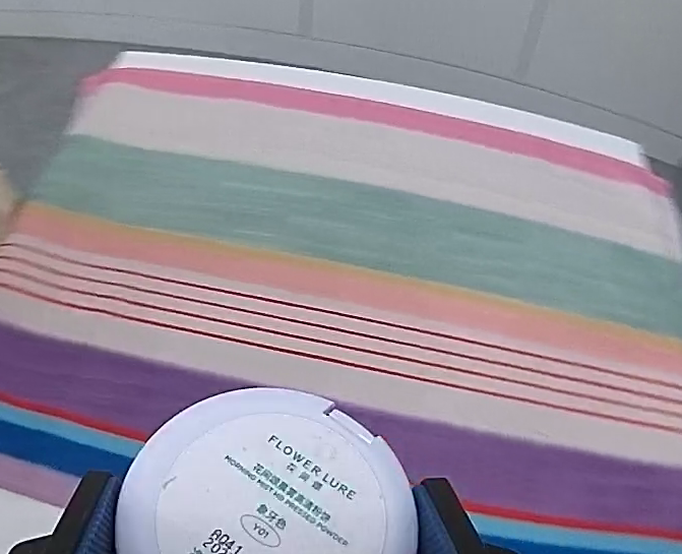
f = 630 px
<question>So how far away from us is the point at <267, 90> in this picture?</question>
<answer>It's 56.8 centimetres away.</answer>
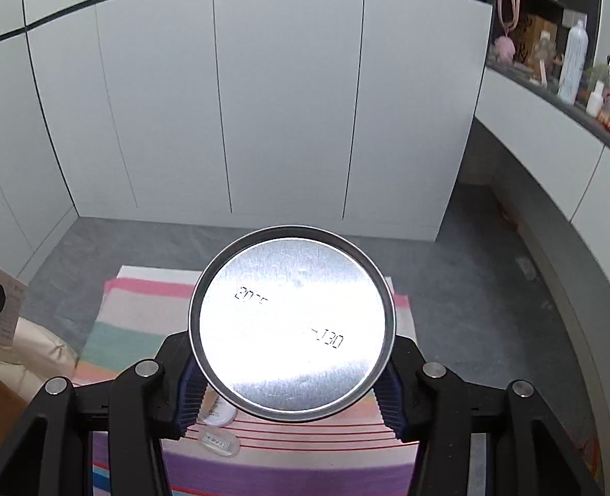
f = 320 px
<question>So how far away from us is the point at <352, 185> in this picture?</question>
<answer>It's 119.9 centimetres away.</answer>
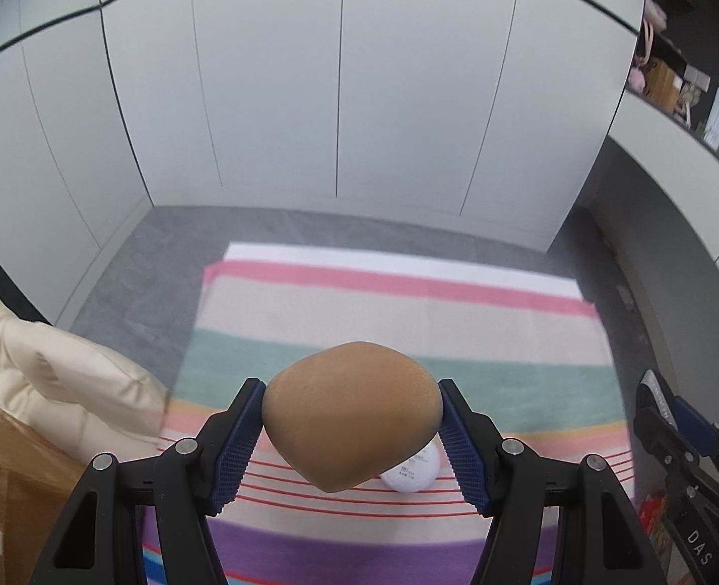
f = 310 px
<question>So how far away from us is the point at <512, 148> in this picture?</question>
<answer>It's 84.8 centimetres away.</answer>
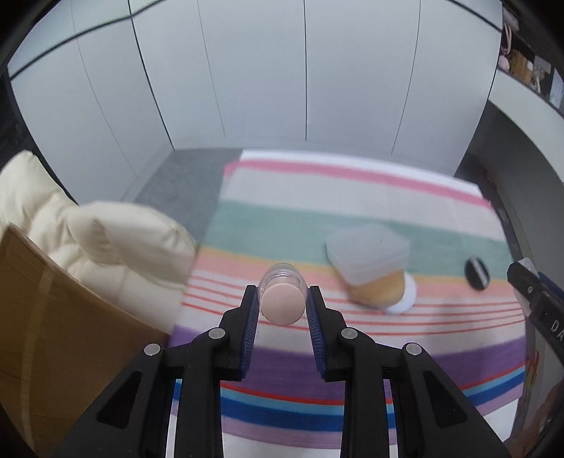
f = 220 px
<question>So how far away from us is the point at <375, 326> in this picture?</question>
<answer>It's 21.6 centimetres away.</answer>
